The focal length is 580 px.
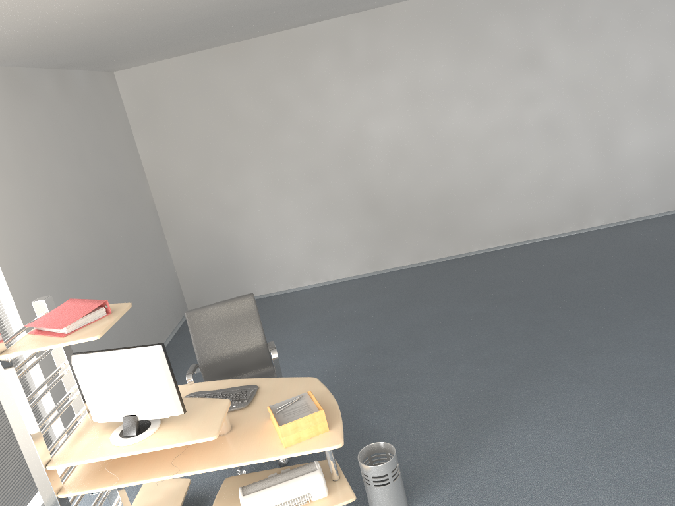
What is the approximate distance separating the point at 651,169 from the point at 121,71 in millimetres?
6196

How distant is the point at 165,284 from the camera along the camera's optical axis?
687cm

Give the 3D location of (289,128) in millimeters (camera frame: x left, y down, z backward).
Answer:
(561, -1438, -6767)

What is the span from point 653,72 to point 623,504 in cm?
527

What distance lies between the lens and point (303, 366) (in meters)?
5.20

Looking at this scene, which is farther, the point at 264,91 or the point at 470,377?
the point at 264,91

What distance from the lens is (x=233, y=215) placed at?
23.2ft

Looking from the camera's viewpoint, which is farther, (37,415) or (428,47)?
(428,47)

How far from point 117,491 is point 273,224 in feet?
13.7

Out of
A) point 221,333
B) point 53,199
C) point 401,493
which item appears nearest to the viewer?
point 401,493

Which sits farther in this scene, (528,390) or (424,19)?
(424,19)

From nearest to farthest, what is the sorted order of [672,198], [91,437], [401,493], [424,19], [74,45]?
[91,437], [401,493], [74,45], [424,19], [672,198]

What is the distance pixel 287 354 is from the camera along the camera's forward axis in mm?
5527

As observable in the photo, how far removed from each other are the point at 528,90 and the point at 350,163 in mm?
2159

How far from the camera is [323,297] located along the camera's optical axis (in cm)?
683

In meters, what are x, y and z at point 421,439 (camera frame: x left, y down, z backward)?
(-0.54, 1.21, -3.78)

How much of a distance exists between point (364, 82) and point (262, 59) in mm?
1169

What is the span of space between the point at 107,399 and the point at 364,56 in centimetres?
490

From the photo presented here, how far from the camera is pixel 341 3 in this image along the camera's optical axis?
5439 mm

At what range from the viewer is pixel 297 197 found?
6987 millimetres

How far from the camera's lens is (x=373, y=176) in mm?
6894

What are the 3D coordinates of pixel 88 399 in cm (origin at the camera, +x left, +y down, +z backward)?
(124, 73, -290)

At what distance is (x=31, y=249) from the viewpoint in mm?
4422
